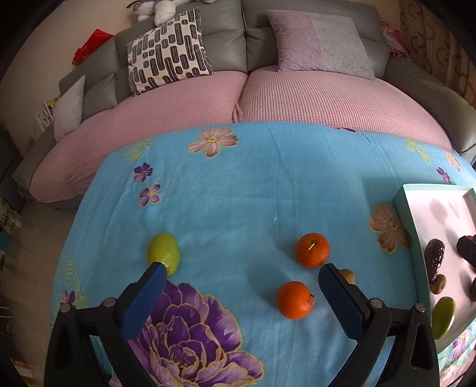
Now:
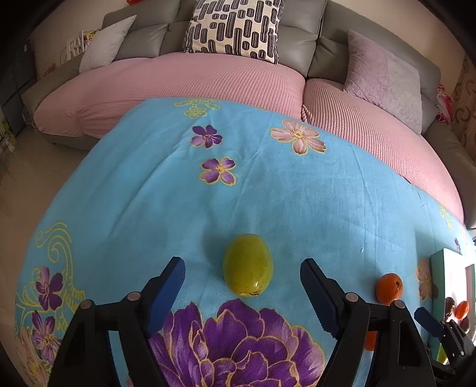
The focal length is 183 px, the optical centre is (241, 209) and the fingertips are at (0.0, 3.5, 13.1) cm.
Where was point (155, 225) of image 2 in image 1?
[118, 245]
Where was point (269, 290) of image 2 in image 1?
[182, 269]
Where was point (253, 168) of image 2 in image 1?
[172, 184]
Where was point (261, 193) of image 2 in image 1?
[176, 201]
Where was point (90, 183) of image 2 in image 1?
[81, 230]
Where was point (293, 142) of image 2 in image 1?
[206, 148]
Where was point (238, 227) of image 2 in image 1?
[162, 230]
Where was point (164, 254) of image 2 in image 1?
[123, 262]
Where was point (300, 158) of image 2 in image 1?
[211, 160]
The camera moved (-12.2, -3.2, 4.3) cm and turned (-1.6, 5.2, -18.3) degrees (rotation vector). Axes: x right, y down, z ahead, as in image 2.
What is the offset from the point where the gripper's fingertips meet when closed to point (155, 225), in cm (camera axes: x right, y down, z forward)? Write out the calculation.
Same point in image 1: (118, 245)
Lens distortion: too large to triangulate
Estimated depth: about 15.5 cm
Right of the camera: about -7.9 cm
Down from the camera: about 1.4 cm
From the fingertips = (right, down, depth) - fingertips = (-7.9, 1.4, 15.5) - (0.0, 3.5, 13.1) = (-7.9, -2.1, 2.4) cm
Between the fingers? no
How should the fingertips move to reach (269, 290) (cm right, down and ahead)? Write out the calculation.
Same point in image 1: (182, 269)
Lens distortion: small
Corrected for the turn = (182, 269) rotated by (1.6, -5.2, 18.3) degrees = (148, 241)
Shift in x = 148 - 269 = -121 px
Pixels from centre = 148 - 241 = -93 px
Depth = (focal length * move right - pixels from centre * move ahead) / shift = (183 * (-12.2) - (-93) * 4.3) / (-121) = (-2232.6 - (-399.9)) / (-121) = -1832.7 / (-121) = 15.1 cm
Right of the camera: about 2.5 cm
Down from the camera: about 7.2 cm
From the fingertips = (right, down, depth) - fingertips = (2.5, 7.2, 15.1) - (0.0, 3.5, 13.1) = (2.5, 3.7, 2.0) cm
Between the fingers? no
